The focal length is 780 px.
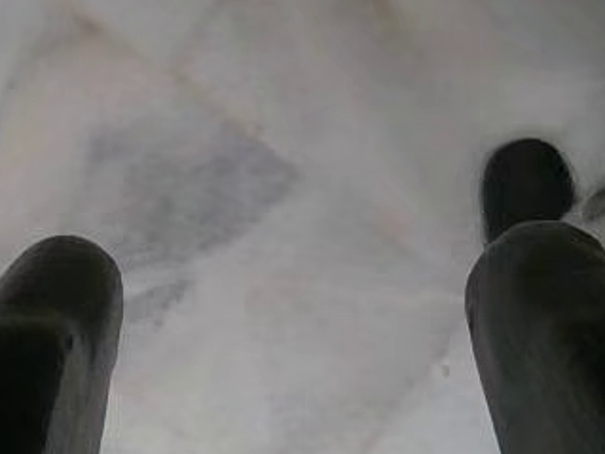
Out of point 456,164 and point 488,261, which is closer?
point 488,261

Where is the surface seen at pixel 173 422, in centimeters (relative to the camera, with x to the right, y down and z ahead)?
(-10.9, 16.4, 63.9)

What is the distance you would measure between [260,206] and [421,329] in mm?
159

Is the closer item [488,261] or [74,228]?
[488,261]

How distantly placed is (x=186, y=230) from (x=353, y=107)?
6.48 inches

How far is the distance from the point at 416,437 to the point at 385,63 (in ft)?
0.962

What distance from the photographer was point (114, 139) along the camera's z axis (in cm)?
62.0

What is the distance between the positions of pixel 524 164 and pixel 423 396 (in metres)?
0.194

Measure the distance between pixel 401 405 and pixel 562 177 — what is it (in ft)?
0.699

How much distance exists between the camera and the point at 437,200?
0.598 m

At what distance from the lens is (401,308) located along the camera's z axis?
1.998 ft

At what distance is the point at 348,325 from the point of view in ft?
2.018

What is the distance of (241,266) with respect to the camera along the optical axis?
620 millimetres

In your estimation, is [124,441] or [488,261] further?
[124,441]

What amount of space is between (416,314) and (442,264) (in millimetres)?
44

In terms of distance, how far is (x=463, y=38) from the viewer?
58.5cm

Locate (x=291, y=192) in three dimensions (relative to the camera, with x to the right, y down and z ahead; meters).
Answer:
(-0.010, -0.027, 0.609)

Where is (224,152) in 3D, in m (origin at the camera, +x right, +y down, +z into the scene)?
(-0.062, -0.058, 0.612)

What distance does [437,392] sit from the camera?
0.612m

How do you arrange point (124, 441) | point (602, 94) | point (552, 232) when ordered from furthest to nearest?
point (124, 441), point (602, 94), point (552, 232)

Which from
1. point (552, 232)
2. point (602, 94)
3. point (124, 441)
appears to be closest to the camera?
point (552, 232)

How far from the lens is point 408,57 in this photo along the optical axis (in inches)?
23.24

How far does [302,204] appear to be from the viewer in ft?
1.999
